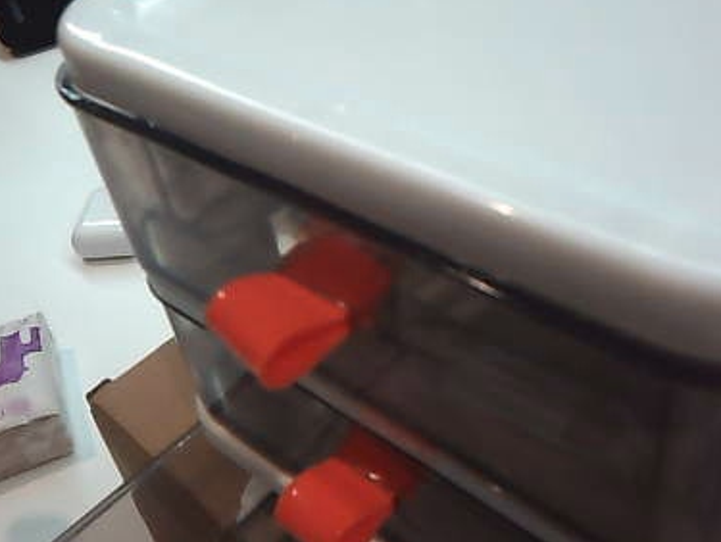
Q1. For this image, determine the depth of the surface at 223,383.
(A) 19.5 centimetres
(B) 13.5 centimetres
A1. A

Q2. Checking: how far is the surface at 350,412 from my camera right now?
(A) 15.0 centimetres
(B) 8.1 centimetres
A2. A

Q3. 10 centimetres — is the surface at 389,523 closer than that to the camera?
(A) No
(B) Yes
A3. A

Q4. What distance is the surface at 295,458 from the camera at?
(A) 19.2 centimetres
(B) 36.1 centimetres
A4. A

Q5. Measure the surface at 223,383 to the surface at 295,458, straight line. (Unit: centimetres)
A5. 2.3 centimetres.

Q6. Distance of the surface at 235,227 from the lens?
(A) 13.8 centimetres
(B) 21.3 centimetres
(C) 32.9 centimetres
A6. A

